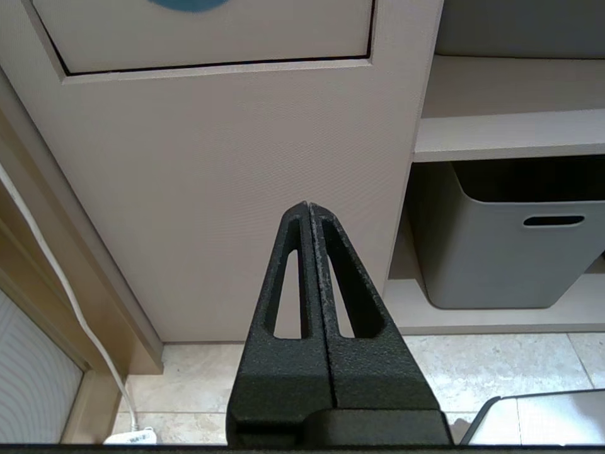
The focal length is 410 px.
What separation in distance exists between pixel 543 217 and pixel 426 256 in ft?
0.736

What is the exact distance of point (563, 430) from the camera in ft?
1.507

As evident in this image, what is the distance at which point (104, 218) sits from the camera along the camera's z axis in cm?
52.8

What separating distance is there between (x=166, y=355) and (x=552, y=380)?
722 mm

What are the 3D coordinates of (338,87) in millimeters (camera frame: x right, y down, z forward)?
(34, -136, 406)

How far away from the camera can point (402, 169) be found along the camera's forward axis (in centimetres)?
48.5

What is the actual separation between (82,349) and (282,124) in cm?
48.9

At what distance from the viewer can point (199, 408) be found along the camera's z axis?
736 millimetres

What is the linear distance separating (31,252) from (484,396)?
754 mm

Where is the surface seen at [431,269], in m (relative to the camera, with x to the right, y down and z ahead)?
(0.235, 0.079, 0.773)

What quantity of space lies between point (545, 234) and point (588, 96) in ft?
0.637

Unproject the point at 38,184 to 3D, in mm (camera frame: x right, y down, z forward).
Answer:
(-294, -47, 433)

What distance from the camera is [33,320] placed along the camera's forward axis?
0.532 meters

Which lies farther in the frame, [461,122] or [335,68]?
[461,122]

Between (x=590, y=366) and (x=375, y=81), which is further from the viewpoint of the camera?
(x=590, y=366)

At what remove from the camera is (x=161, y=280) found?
0.639 meters

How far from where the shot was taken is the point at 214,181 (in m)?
0.488

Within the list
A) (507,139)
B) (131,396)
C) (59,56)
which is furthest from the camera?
(131,396)

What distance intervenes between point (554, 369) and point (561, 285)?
15.9cm

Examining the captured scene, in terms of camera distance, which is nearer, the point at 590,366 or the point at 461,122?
the point at 461,122

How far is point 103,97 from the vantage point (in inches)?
15.66

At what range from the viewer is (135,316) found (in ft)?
2.217

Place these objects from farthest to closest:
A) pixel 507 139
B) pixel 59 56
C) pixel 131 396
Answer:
pixel 131 396, pixel 507 139, pixel 59 56
